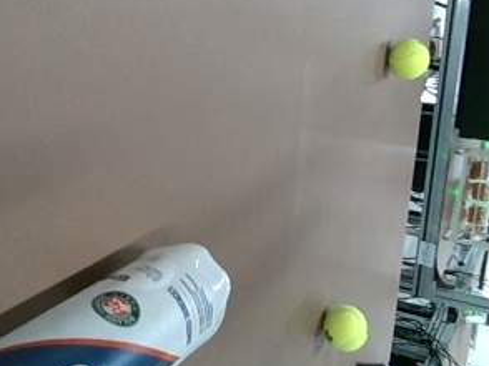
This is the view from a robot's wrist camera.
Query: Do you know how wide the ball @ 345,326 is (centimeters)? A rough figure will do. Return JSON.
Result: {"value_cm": 7}
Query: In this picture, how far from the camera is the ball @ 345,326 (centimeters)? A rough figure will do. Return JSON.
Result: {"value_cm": 95}
